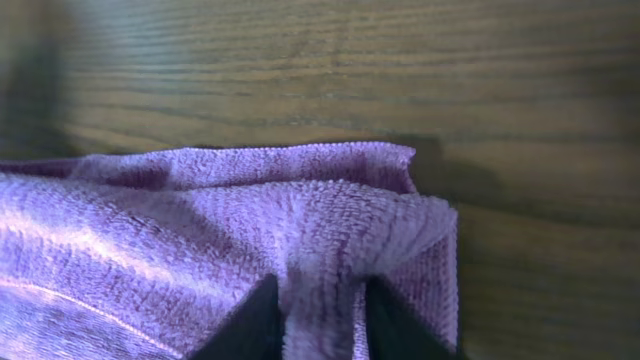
Determine if the end effector, advanced 2 cm along its pointing direction, would still be short of the cloth at (x=145, y=235). -> yes
which way to nudge the arm for the cloth at (x=145, y=235), left or right -> I'd say left.
